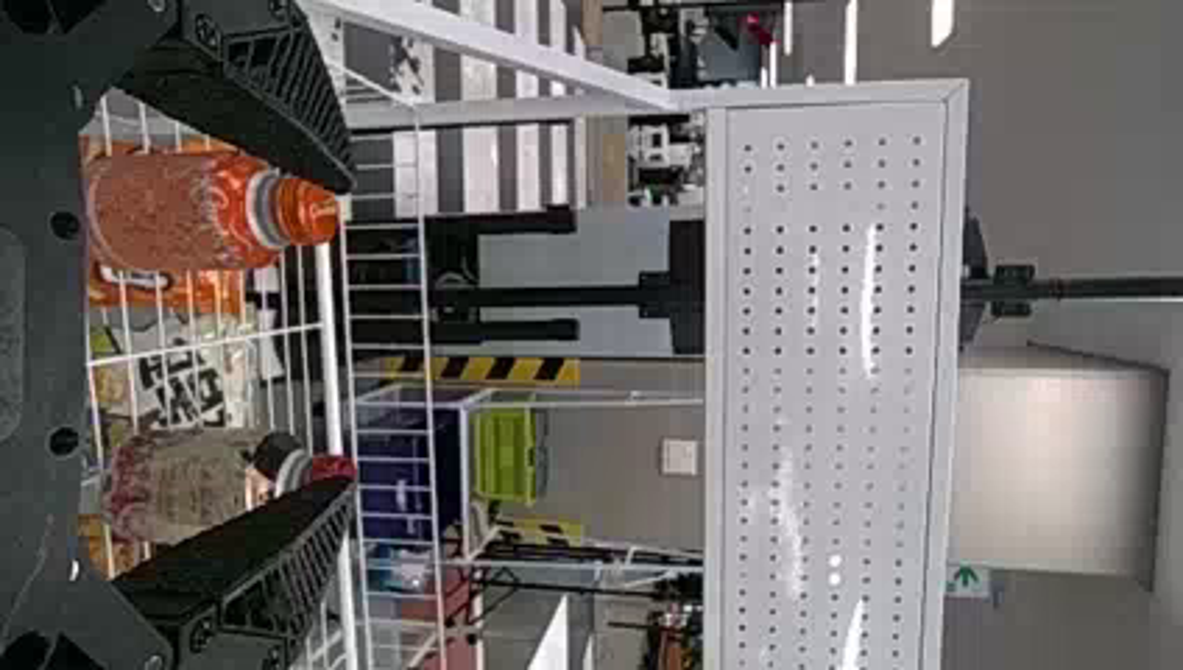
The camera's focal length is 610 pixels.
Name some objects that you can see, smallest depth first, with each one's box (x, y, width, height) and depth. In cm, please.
1. orange bottle: [86, 151, 254, 120], 29.9 cm
2. clear bottle with red cap: [103, 427, 254, 117], 31.6 cm
3. white perforated metal panel: [709, 100, 254, 570], 46.8 cm
4. green plastic crate: [474, 410, 73, 95], 197.0 cm
5. green exit sign: [946, 564, 47, 36], 290.2 cm

